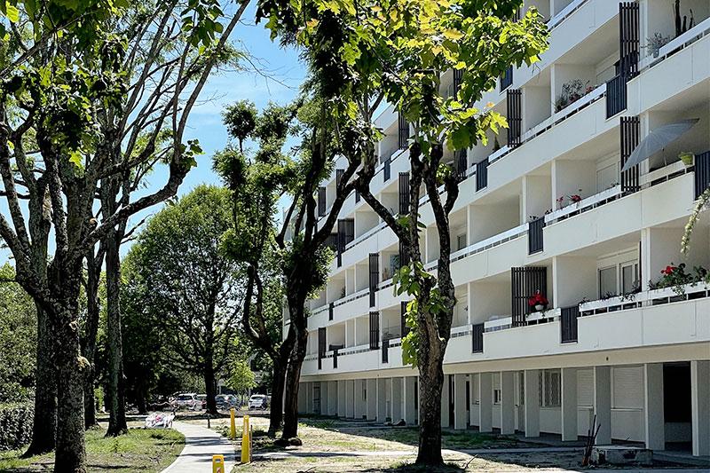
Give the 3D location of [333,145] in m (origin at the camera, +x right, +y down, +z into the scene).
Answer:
(-0.72, -2.99, 31.83)

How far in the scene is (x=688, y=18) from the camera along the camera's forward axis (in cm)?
2277

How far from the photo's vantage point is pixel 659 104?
22.0 meters

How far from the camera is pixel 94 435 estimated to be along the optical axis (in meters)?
34.7

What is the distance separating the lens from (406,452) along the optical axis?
27.4 metres

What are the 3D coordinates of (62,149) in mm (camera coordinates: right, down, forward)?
(-4641, -1380, 15297)

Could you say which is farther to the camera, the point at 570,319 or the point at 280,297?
the point at 280,297

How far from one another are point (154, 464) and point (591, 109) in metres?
14.2

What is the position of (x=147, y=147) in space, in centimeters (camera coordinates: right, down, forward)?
(-387, -166, 1798)

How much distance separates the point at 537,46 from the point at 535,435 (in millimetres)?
18611

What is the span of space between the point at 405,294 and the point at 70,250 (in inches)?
970

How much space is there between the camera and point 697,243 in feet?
72.2

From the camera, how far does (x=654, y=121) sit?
22453mm

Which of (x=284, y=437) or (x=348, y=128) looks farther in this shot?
(x=284, y=437)

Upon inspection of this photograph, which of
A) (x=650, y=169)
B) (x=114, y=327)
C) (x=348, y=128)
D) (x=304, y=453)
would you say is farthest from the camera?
(x=114, y=327)

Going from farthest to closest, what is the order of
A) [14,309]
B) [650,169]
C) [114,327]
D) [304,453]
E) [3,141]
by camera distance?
[14,309]
[114,327]
[304,453]
[650,169]
[3,141]

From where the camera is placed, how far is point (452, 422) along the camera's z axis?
41.5 m

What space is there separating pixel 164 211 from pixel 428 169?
42.7 meters

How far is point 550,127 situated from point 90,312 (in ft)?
53.4

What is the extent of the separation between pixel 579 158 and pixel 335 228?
32450 mm

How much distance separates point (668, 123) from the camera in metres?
22.4

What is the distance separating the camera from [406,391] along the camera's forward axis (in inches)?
1778

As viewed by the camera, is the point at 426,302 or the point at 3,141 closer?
the point at 3,141
